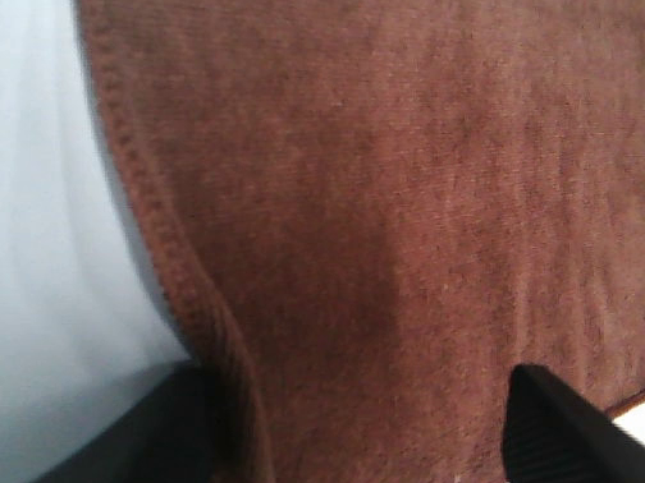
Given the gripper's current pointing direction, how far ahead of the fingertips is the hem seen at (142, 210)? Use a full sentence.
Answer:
Along the gripper's pointing direction, the hem seen at (142, 210) lies ahead of the fingertips by 0.3 inches.
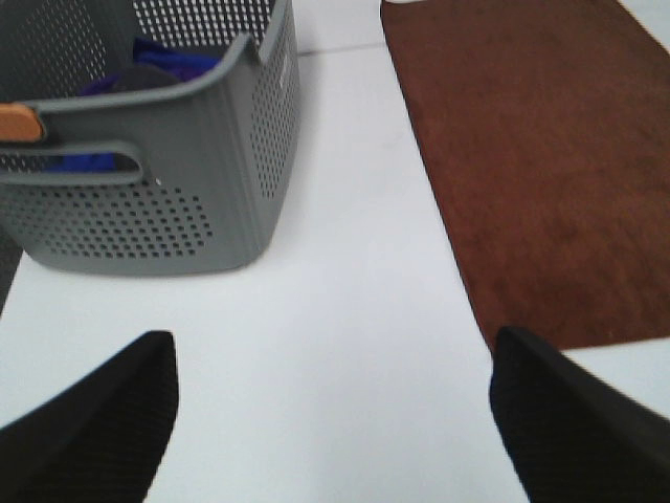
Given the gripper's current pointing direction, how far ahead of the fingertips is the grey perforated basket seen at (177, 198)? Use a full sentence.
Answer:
Along the gripper's pointing direction, the grey perforated basket seen at (177, 198) lies ahead of the fingertips by 10.7 inches.
